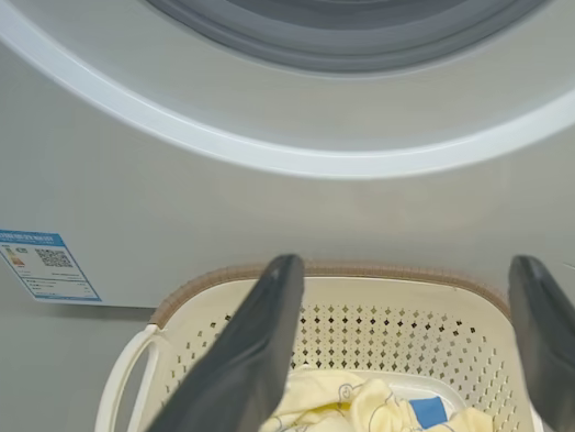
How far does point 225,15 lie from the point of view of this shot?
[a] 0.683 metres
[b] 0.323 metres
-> b
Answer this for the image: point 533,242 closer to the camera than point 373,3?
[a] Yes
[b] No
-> b
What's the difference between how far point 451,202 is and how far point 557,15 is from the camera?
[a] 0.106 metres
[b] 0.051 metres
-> a
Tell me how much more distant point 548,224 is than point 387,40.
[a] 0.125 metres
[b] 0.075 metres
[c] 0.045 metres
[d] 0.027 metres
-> b
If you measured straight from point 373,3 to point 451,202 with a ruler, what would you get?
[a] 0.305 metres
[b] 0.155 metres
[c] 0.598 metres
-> b
